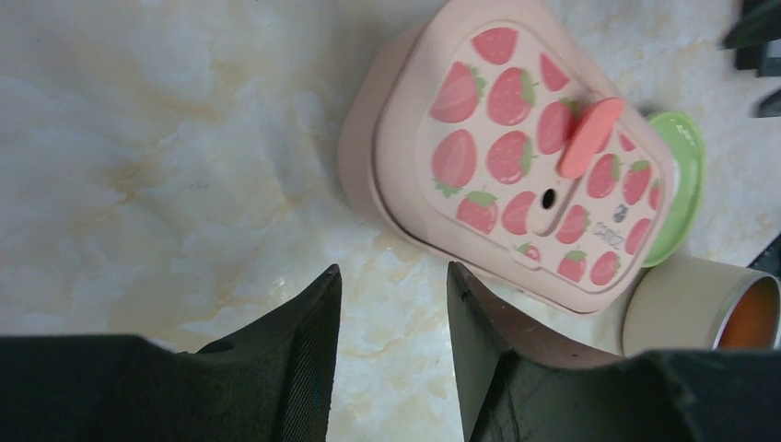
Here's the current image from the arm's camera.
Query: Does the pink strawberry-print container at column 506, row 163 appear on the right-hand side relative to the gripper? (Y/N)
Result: Y
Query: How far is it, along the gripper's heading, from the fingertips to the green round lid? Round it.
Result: 16 centimetres
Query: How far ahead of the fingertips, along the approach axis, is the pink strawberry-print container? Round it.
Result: 4 centimetres
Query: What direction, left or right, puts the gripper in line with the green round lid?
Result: right
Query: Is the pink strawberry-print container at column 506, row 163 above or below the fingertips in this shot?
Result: above
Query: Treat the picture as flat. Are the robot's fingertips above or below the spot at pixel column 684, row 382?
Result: above
